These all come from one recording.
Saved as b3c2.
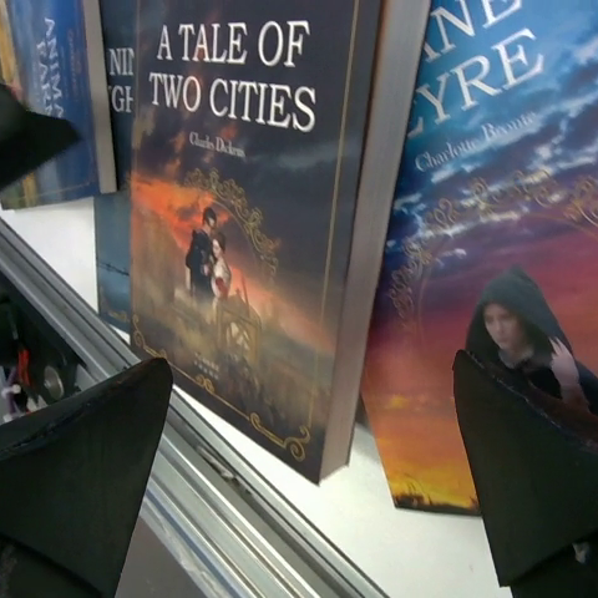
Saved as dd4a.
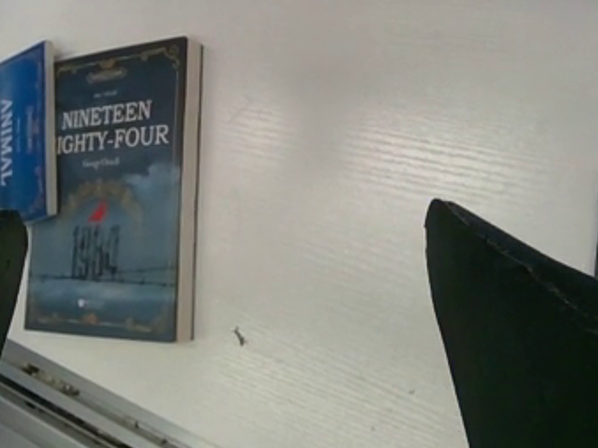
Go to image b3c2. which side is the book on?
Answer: left
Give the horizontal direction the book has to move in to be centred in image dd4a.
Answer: right
